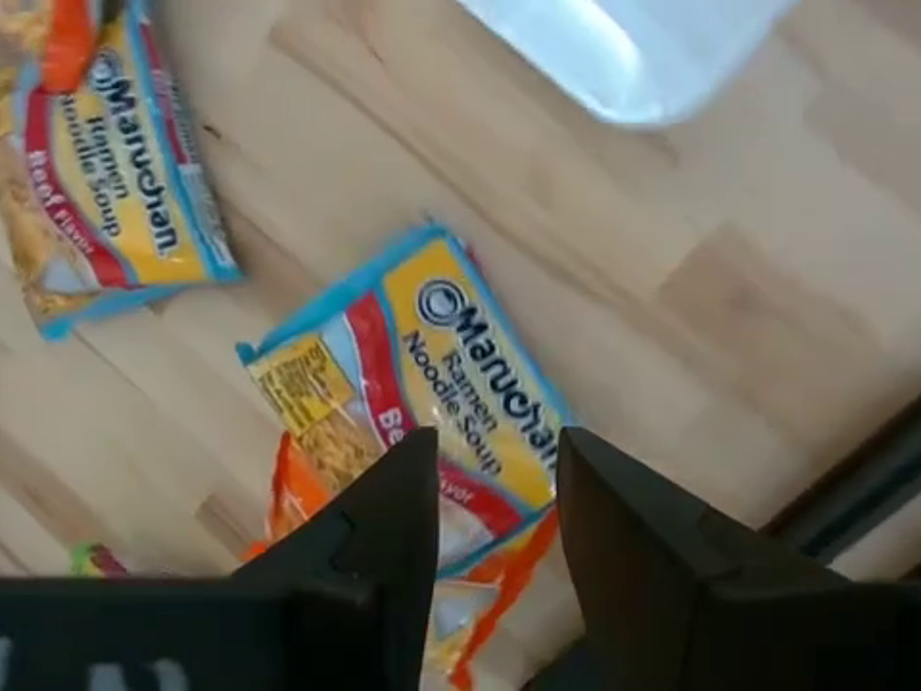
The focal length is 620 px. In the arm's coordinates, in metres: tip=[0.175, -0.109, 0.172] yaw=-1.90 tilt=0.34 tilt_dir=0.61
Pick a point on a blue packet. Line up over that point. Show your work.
Blue packet: at (417, 392)
Where the gripper would land: (575, 329)
Error right in the picture ≈ -0.062 m
Error up in the picture ≈ -0.024 m
Picture right, in the arm's axes = (cos(yaw), sin(yaw)) = (cos(-1.90), sin(-1.90)) = (-0.323, -0.946)
Picture up, in the arm's axes = (-sin(yaw), cos(yaw)) = (0.946, -0.323)
Move = error right × picture right + error up × picture up = -0.062 × (-0.323, -0.946) + (-0.024) × (0.946, -0.323) = (-0.003, 0.066) m
Target = tip + move = (0.175, -0.109) + (-0.003, 0.066) = (0.172, -0.043) m
Distance to move = √((-0.003)² + 0.066²) = 0.066 m
Lined up before moving (within 0.02 m)? 0.066 ≥ 0.02, so no
